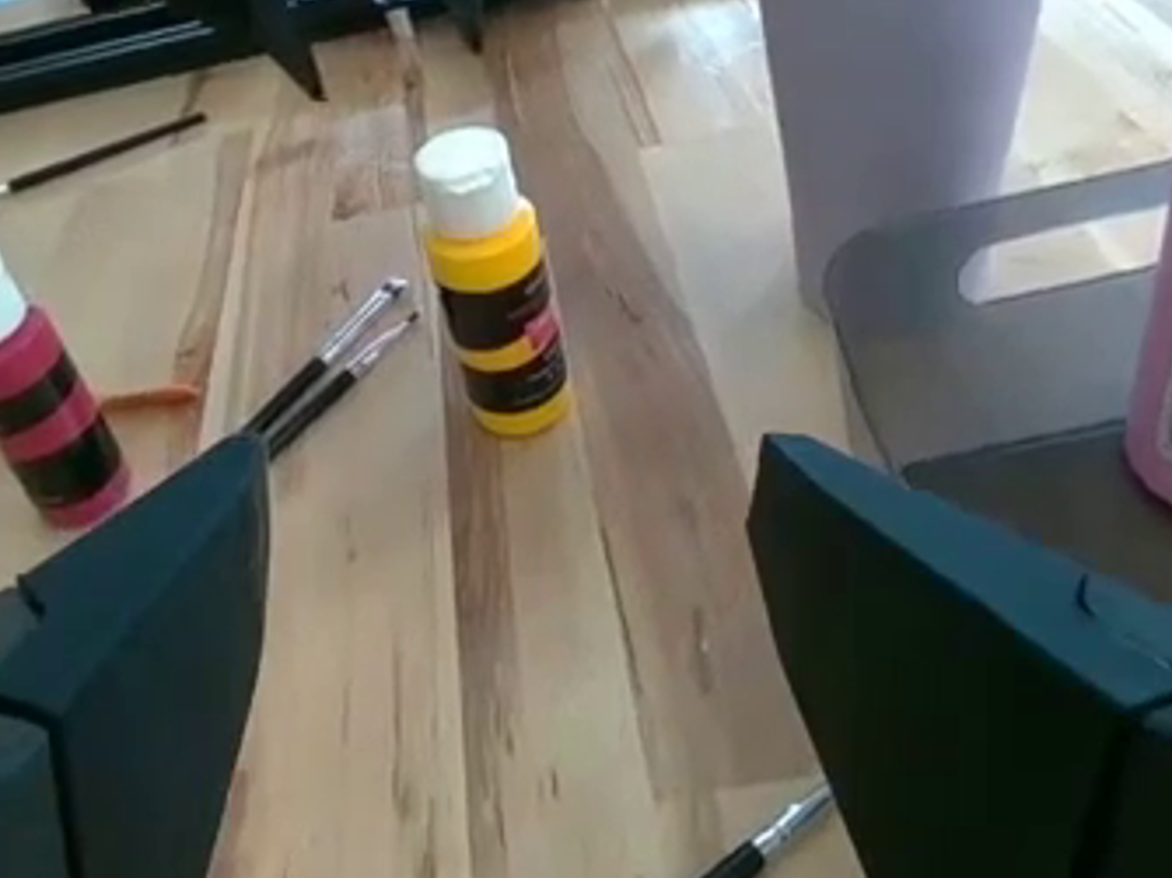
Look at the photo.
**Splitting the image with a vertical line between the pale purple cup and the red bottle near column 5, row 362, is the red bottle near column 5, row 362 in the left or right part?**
Left.

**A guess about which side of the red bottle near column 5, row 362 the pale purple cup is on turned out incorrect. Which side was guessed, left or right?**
Left.

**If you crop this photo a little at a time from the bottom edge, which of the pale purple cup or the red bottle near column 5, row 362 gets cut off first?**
The red bottle.

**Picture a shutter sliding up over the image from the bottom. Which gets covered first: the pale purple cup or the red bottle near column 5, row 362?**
The red bottle.

